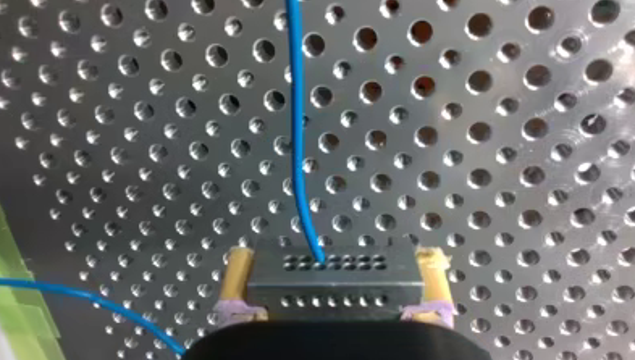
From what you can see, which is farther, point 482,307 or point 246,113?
point 482,307

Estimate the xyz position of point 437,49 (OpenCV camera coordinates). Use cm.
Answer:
(4.4, -4.8, 17.8)

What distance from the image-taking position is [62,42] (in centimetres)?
20.9

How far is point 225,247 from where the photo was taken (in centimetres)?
24.3

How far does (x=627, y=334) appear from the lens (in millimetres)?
217

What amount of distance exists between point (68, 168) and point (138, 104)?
0.183ft

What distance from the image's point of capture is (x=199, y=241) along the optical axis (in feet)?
0.800

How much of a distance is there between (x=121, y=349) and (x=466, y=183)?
0.748 ft

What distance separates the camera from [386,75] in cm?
18.6

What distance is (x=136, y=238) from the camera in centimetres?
25.1

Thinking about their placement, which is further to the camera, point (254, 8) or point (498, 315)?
point (498, 315)

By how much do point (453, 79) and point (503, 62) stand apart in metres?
0.018

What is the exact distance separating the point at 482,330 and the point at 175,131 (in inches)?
6.81

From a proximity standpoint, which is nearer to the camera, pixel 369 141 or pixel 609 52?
pixel 609 52

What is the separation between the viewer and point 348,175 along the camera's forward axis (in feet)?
0.686

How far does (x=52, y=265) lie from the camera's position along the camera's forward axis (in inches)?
10.77

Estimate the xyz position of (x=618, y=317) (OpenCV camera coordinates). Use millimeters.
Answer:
(135, 61, 214)
